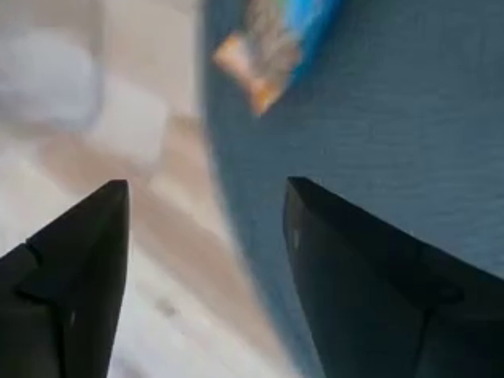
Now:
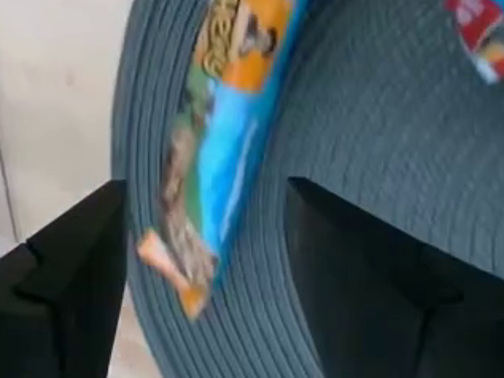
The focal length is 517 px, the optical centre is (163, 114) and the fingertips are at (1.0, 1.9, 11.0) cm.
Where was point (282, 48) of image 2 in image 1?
out of view
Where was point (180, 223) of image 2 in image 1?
[263, 7]
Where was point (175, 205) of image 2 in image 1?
out of view
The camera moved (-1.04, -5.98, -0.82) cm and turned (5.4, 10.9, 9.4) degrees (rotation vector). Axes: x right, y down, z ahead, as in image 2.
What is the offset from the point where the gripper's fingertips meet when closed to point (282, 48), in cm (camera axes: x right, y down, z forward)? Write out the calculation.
Match in image 1: out of view, so can't triangulate
Estimated depth ≈ 14.8 cm
Right of the camera = (x - centre x) * depth / focal length = (282 - 163) * 14.8 / 517 = 3.4 cm
Down from the camera = (y - centre y) * depth / focal length = (48 - 114) * 14.8 / 517 = -1.9 cm
Offset = (right, down, depth) - fingertips = (3.4, -1.9, 14.8) - (1.0, 1.9, 11.0) = (2.4, -3.8, 3.8) cm
Between the fingers? no
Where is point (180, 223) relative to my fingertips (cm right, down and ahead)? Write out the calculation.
Match in image 1: (263, 7)
Lens distortion: small
Without the rotation = (263, 7) rotated by (-5.4, -10.9, -9.4) degrees = (149, 52)
Disparity in y = 52 - 223 = -171 px
Pixels from centre = 52 - 114 = -62 px
Depth = (focal length * move down - pixels from centre * move ahead) / disparity = (517 * (-5.98) - (-62) * (-0.82)) / (-171) = (-3091.66 - 50.84) / (-171) = -3142.5 / (-171) = 18.4 cm
Right of the camera = (x - centre x) * depth / focal length = (180 - 163) * 18.4 / 517 = 0.6 cm
Down from the camera = (y - centre y) * depth / focal length = (223 - 114) * 18.4 / 517 = 3.9 cm
Offset = (right, down, depth) - fingertips = (0.6, 3.9, 18.4) - (1.0, 1.9, 11.0) = (-0.4, 2.0, 7.4) cm
Between the fingers? no
